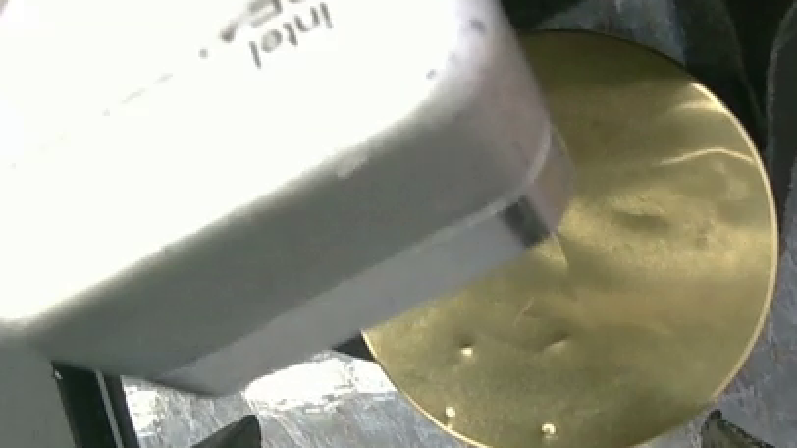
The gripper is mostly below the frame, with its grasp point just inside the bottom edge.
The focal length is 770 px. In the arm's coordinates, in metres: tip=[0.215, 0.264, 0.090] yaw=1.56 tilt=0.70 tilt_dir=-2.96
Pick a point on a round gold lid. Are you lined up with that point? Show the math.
Round gold lid: at (605, 336)
Where the gripper would land if it went straight down: (483, 440)
Error right in the picture ≈ 0.023 m
Error up in the picture ≈ 0.021 m
Picture right, in the arm's axes = (cos(yaw), sin(yaw)) = (cos(1.56), sin(1.56)) = (0.011, 1.000)
Picture up, in the arm's axes = (-sin(yaw), cos(yaw)) = (-1.000, 0.011)
Move = error right * picture right + error up * picture up = 0.023 * (0.011, 1.000) + 0.021 * (-1.000, 0.011) = (-0.021, 0.023) m
Target = tip + move = (0.215, 0.264) + (-0.021, 0.023) = (0.194, 0.287) m
Length of the move = sqrt((-0.021)^2 + 0.023^2) = 0.031 m
Lined up (within 0.02 m)? 0.031 >= 0.02, so no
